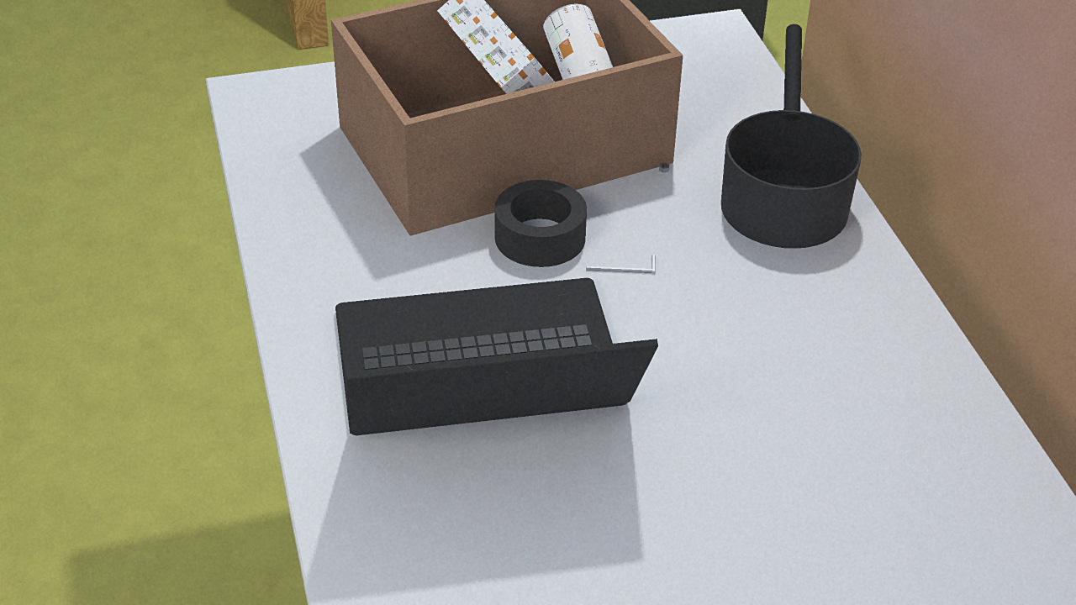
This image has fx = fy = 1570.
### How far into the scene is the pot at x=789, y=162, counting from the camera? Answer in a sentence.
From the look of it, the pot at x=789, y=162 is 2.09 m from the camera.

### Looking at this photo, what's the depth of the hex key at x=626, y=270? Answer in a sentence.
Seen from the camera, the hex key at x=626, y=270 lies at a depth of 1.94 m.

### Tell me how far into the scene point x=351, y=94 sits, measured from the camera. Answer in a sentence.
Seen from the camera, point x=351, y=94 lies at a depth of 2.06 m.

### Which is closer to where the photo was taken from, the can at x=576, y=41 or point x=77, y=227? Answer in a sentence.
In the comparison between the can at x=576, y=41 and point x=77, y=227, the closer to the camera is the can at x=576, y=41.

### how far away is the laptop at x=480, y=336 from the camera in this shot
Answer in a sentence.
Looking through the camera, the laptop at x=480, y=336 is about 1.83 m away.

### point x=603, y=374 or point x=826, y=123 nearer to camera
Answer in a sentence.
Looking at point x=603, y=374 and point x=826, y=123, what sits nearer the lens is point x=603, y=374.

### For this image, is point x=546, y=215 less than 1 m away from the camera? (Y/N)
N.

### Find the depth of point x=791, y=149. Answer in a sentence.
Relative to the camera, point x=791, y=149 sits at a depth of 2.08 m.

